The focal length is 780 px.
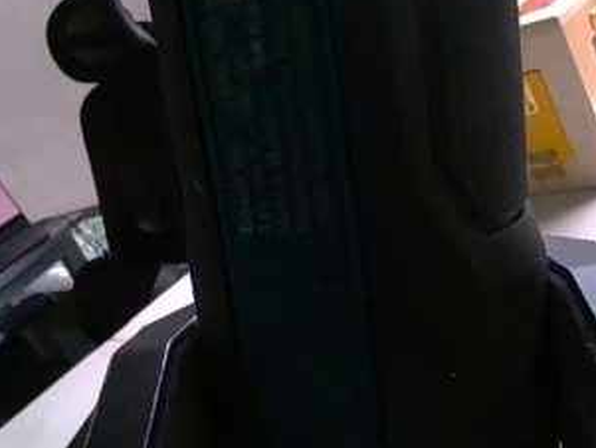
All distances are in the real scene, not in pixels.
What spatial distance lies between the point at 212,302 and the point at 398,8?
0.032 metres

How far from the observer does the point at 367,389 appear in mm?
74

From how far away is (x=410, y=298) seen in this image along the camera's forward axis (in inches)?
2.77

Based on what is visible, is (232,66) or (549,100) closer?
(232,66)

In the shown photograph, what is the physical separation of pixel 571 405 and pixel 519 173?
23 millimetres

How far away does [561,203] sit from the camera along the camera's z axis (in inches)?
22.86

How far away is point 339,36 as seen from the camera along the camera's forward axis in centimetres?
6.5

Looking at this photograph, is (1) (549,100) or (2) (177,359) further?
(1) (549,100)

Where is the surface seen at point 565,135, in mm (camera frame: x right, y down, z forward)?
(200, -66, 578)

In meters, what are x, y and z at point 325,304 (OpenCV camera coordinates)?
(0.003, 0.007, 0.071)

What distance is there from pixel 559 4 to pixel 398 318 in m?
0.531

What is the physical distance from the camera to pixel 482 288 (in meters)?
0.071

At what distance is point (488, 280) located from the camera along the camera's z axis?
7.1cm

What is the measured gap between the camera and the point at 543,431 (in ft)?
0.251

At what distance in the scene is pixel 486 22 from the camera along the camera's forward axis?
6.8 centimetres

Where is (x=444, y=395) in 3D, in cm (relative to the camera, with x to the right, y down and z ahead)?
(1.4, 1.6, 7.3)

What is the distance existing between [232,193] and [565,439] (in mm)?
41

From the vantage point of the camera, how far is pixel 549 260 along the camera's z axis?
0.082 metres

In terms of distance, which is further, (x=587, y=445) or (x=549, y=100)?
(x=549, y=100)
